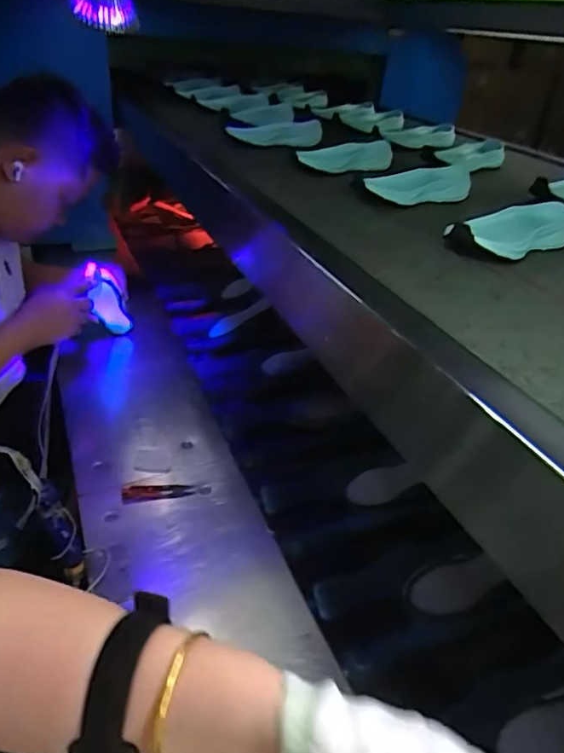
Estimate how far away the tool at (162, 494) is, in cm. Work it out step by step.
Edges: (120, 494), (196, 487)
True size parallel to the image plane ≈ 11.0 cm
Size in pixels = sqrt((196 - 120)^2 + (494 - 487)^2) = 76 px
Focal length ≈ 560 px
Distance from the camera = focal length * true size / size in pixels = 560 * 11.0 / 76 = 81.1 cm
